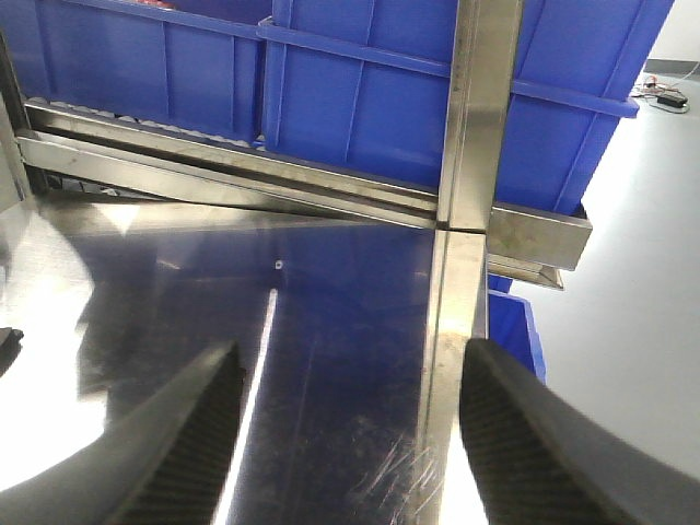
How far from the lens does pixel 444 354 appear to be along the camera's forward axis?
471 millimetres

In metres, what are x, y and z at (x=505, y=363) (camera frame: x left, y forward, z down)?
(-0.029, 0.104, 0.023)

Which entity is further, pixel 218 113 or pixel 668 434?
pixel 668 434

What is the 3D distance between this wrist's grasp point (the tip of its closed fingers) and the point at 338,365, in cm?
34.8

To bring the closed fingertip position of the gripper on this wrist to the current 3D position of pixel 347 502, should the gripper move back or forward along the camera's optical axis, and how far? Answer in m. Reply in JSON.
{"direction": "forward", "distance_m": 0.233}

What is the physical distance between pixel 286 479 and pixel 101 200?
20.03 inches

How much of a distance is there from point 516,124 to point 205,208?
413 millimetres

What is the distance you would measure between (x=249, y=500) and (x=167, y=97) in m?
0.62

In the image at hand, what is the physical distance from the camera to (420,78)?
2.210 ft

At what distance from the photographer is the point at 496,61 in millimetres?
566

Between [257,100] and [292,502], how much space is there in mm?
578

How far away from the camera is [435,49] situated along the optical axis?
65.7cm

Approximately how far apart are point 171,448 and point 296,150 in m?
0.71

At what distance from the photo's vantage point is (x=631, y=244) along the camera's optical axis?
193.6cm

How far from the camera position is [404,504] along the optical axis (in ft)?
1.16

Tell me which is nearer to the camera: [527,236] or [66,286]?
[66,286]

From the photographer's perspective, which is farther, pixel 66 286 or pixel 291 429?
pixel 66 286

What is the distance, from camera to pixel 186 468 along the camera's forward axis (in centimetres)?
8.3

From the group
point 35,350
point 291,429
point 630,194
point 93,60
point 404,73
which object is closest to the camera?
point 291,429

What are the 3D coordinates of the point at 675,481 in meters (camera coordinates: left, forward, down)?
(-0.041, 0.070, 0.030)

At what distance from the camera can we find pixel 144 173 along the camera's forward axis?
2.368 ft

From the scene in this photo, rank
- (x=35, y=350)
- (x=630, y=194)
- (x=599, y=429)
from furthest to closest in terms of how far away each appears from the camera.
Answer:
(x=630, y=194), (x=35, y=350), (x=599, y=429)

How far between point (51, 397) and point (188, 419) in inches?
16.18

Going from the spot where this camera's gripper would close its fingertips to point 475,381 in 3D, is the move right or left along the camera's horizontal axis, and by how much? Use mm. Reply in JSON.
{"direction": "right", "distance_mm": 25}

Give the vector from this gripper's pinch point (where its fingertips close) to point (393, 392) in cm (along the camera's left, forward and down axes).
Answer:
(-3.3, 31.4, 8.8)

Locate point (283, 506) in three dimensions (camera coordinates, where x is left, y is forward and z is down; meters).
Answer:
(0.043, 0.350, 0.168)

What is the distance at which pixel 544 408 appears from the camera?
0.295 ft
